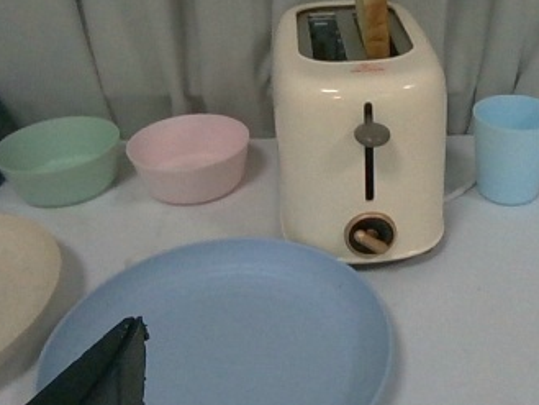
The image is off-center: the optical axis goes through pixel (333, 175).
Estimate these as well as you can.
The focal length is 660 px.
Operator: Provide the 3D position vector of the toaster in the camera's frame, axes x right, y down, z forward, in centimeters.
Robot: (1.8, -3.7, 45.4)
